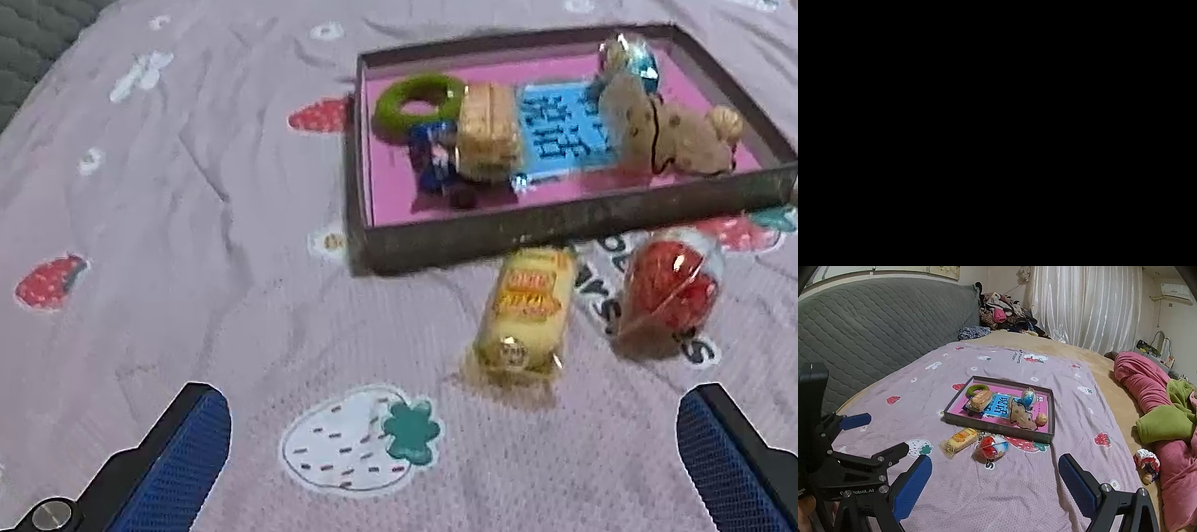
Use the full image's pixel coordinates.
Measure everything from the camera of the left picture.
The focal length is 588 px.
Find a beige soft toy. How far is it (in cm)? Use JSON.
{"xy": [696, 136], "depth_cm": 34.6}
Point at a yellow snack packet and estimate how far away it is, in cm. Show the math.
Pixel: (527, 311)
Edge pixels: (487, 308), (567, 323)
Span in the image = sqrt((567 - 487)^2 + (323 - 308)^2) = 81 px
Physical span: about 4.2 cm
Depth = focal length * physical span / span in the image = 588 * 4.2 / 81 = 30.5 cm
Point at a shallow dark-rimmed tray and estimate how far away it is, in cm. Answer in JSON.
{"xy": [567, 230], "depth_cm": 36.1}
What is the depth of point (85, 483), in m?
0.234
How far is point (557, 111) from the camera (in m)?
0.464
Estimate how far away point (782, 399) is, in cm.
25.3
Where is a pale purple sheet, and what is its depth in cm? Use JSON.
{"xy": [183, 165], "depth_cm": 43.9}
